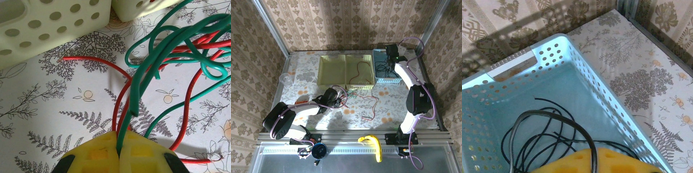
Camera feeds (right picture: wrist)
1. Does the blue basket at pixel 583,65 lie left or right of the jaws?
Looks like left.
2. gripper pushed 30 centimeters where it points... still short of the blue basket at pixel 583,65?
No.
